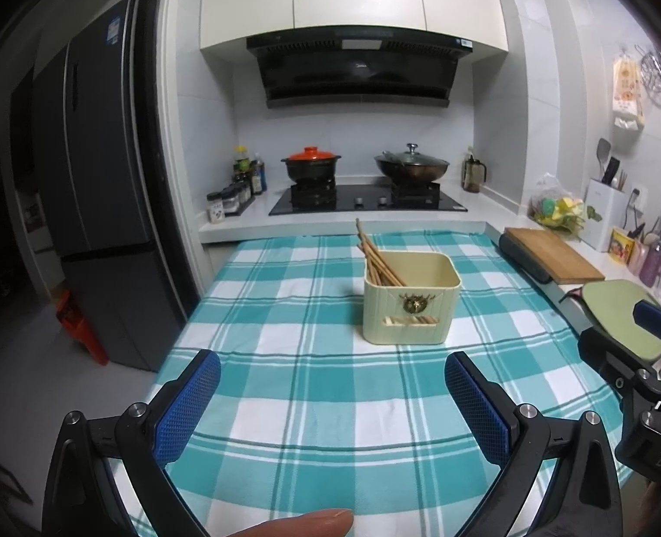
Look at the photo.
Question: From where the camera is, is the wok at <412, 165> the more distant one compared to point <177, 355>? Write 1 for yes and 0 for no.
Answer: 1

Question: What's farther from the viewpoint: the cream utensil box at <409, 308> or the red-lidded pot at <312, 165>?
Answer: The red-lidded pot.

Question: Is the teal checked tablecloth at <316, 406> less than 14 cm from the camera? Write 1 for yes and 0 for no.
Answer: 0

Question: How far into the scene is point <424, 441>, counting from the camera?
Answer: ~29 cm.

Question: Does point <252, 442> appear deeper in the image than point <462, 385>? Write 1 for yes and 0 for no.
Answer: 1

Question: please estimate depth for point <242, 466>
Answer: ~26 cm.

